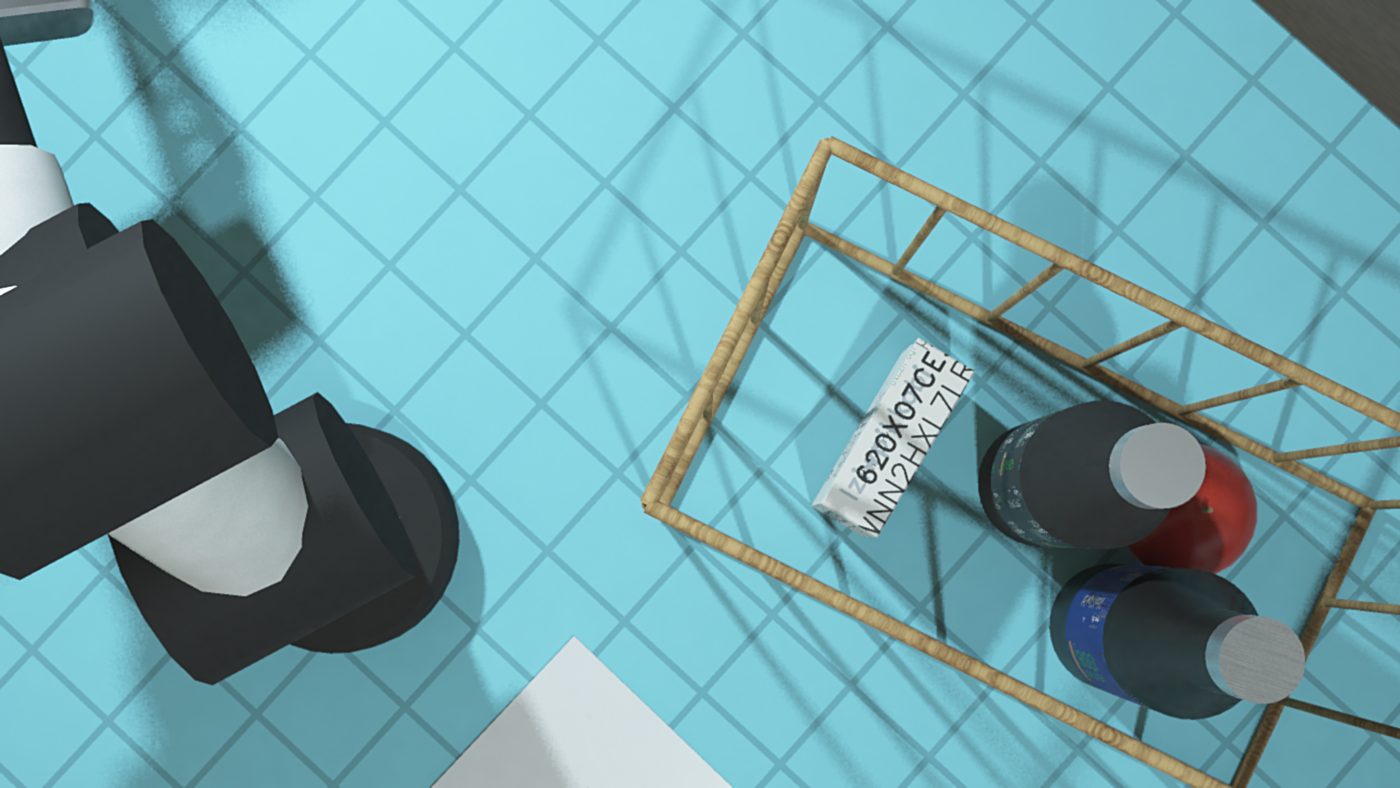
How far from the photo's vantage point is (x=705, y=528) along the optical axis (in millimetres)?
669

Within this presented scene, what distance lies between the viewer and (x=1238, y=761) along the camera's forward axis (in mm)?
850

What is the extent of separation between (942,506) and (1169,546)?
0.360ft

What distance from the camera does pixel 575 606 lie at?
85.7 cm

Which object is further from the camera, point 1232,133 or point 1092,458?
point 1232,133

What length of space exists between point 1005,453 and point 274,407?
348mm

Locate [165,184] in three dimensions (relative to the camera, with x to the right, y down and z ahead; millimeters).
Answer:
(-260, -102, 873)

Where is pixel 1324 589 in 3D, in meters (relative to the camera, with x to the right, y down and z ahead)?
(0.296, 0.093, 0.851)

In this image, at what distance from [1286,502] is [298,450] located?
47.3 cm

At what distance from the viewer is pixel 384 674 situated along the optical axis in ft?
2.804

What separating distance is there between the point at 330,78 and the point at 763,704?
36.9cm

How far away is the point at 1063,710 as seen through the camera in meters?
0.663

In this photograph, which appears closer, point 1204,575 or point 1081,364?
point 1204,575

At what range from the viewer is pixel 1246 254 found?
86.9 cm

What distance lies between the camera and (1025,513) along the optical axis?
756mm

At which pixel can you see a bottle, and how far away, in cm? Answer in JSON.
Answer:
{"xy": [1088, 477], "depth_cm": 68.0}

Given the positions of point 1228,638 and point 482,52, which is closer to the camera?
point 1228,638

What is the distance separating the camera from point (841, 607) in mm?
667
